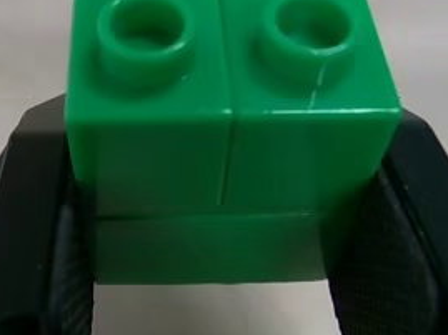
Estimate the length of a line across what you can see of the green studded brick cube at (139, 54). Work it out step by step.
Real size ≈ 1.6 cm
Edges: (70, 56), (223, 52)
Apparent size = √((223 - 70)² + (56 - 52)²) = 153 px
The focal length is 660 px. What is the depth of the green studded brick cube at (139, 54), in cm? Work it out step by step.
Depth = focal length · real size / apparent size = 660 · 1.6 / 153 = 6.9 cm
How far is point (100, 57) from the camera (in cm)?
6.8
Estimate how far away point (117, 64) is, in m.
0.066
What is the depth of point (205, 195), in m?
0.072
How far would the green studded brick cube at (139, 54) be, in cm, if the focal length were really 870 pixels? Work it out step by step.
Depth = focal length · real size / apparent size = 870 · 1.6 / 153 = 9.1 cm
